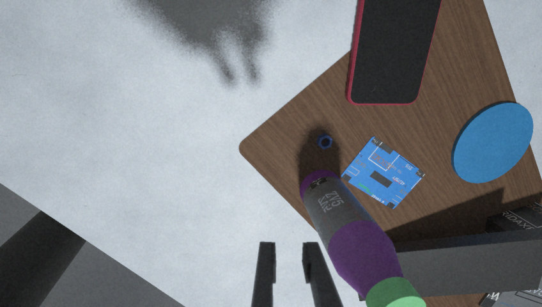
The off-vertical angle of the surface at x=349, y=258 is 19°.
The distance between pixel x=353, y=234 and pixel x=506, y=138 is 9.3 in.
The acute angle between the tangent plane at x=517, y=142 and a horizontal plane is 0°.
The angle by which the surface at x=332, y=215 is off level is 90°.
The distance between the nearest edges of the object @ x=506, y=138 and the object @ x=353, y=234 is 5.0 in.
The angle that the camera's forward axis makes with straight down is 24°.
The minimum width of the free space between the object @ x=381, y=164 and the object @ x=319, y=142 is 1.4 in.
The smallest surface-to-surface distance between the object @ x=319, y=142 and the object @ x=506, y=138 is 5.6 in.
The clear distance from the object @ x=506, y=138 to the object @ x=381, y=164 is 1.3 in.
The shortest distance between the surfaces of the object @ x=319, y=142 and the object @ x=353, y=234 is 1.0 in.
